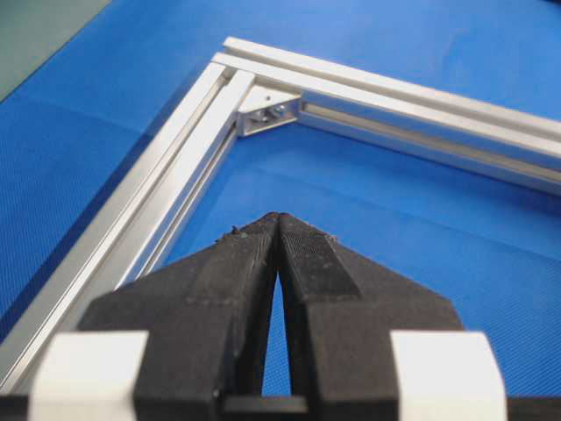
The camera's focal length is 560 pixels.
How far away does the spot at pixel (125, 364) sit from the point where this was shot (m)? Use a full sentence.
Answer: The estimated depth of the spot at pixel (125, 364) from the camera is 0.066 metres.
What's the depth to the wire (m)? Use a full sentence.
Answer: No wire in view, so I can't say.
